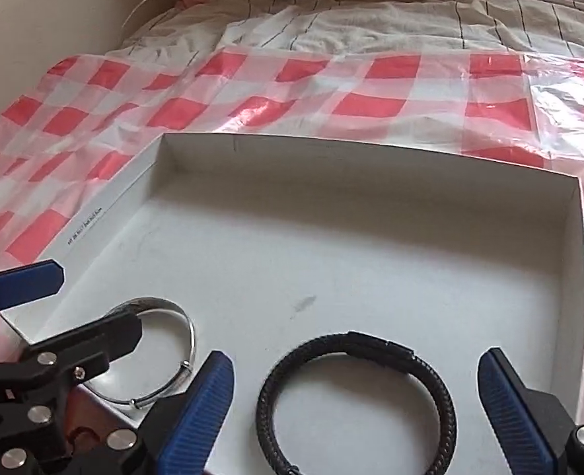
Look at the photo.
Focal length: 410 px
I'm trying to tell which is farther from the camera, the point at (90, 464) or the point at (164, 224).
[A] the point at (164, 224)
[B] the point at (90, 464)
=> [A] the point at (164, 224)
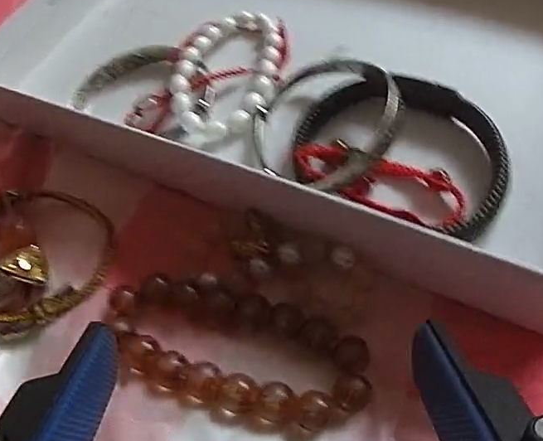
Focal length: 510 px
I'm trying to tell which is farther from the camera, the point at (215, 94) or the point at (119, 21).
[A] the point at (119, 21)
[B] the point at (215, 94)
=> [A] the point at (119, 21)
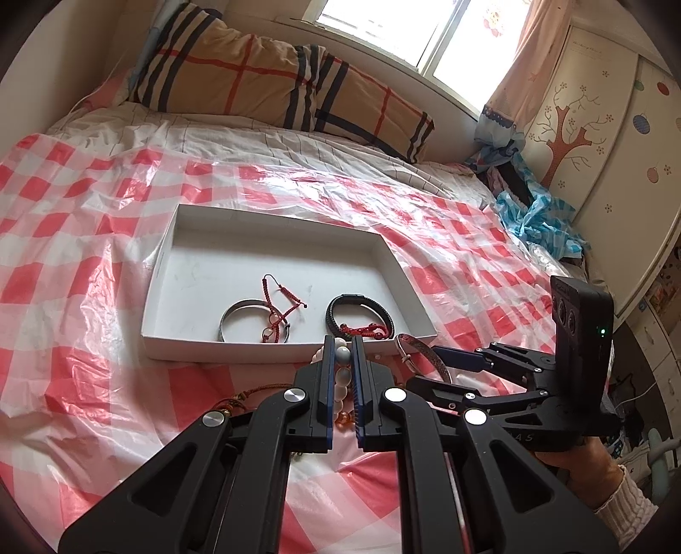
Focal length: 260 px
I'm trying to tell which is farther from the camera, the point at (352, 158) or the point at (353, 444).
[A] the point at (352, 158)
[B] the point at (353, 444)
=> [A] the point at (352, 158)
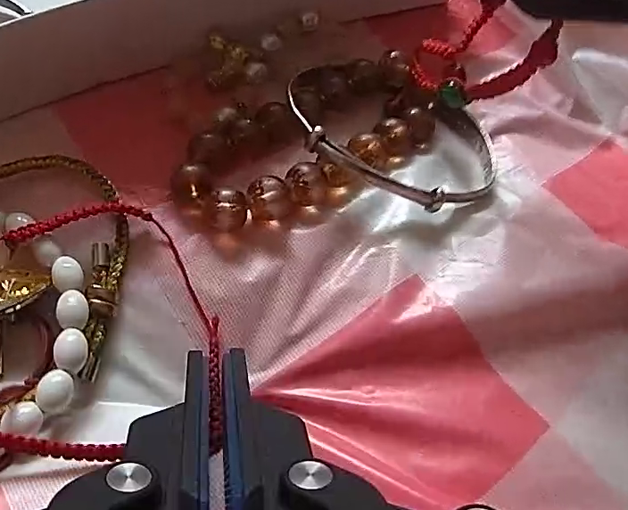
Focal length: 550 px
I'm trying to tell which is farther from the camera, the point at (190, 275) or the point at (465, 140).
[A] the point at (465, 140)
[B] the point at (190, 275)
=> [A] the point at (465, 140)
